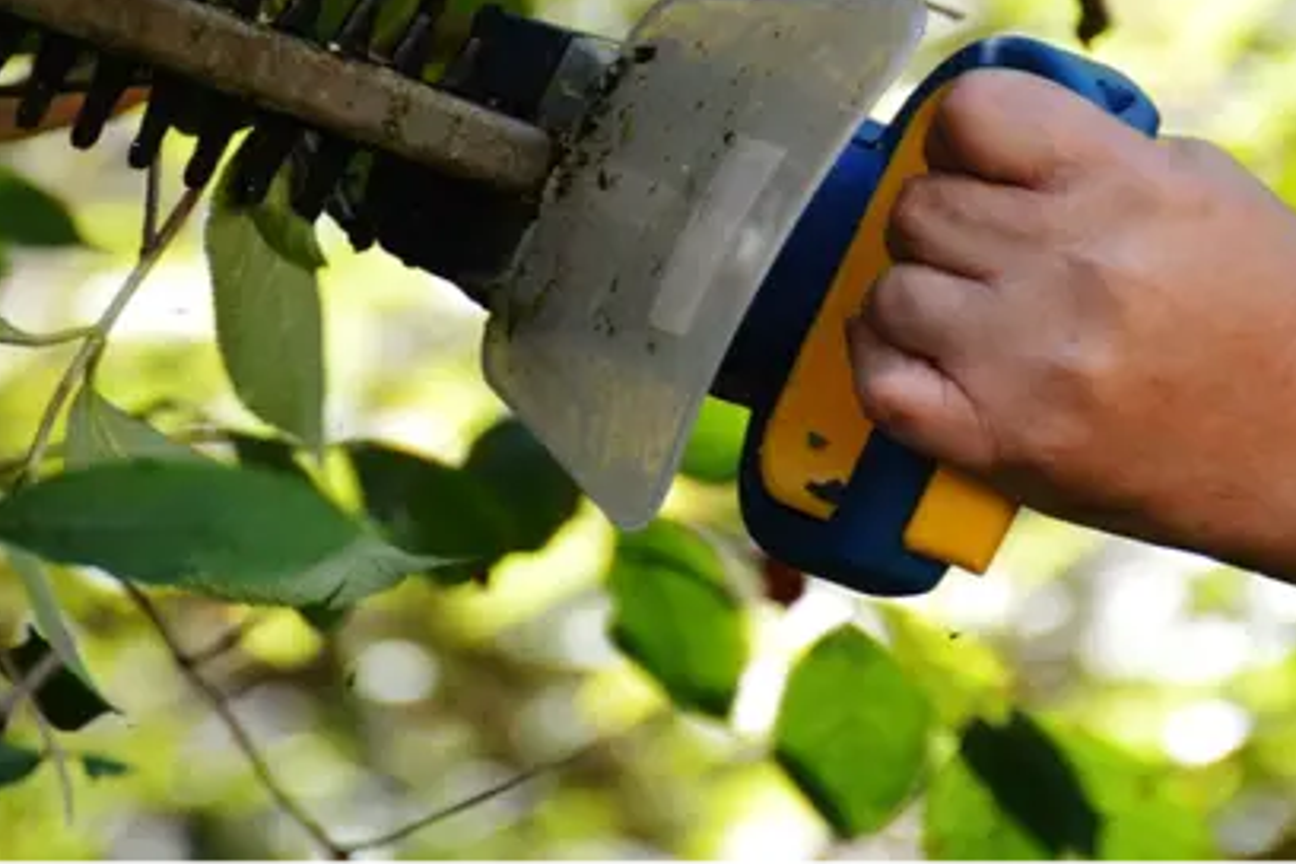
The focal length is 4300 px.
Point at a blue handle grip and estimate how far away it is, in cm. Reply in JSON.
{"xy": [798, 303], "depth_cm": 106.4}
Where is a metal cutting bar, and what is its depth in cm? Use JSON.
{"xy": [208, 46], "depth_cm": 96.6}
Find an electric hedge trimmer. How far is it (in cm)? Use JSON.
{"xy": [541, 189], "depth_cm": 103.7}
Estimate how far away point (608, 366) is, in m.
1.02
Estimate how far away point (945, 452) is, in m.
1.02
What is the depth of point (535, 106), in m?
1.06
